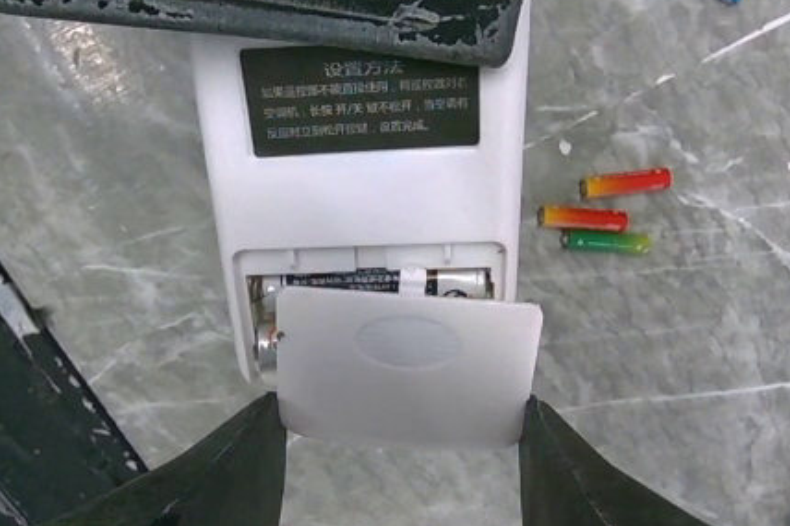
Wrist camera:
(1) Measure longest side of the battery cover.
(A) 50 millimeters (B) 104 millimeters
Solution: (A) 50 millimeters
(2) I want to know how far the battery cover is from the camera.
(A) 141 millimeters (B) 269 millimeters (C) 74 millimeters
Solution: (A) 141 millimeters
